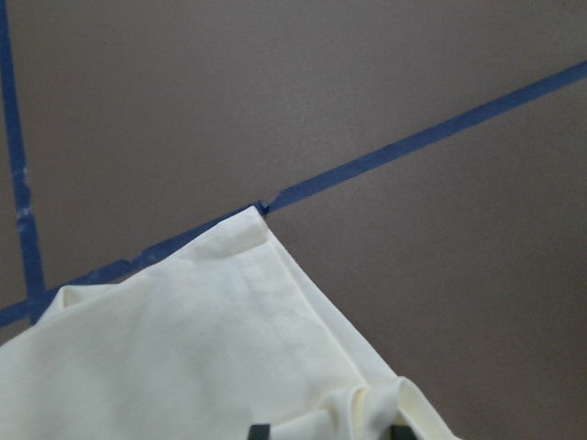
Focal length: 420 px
Depth comparison between the surface at 295,49 and the surface at 120,272: which is farther?
The surface at 295,49

Depth comparison between the surface at 309,424 and the surface at 132,328: which is farther?
The surface at 132,328

Depth comparison between the surface at 475,86 and the surface at 377,381: which is farther?
The surface at 475,86

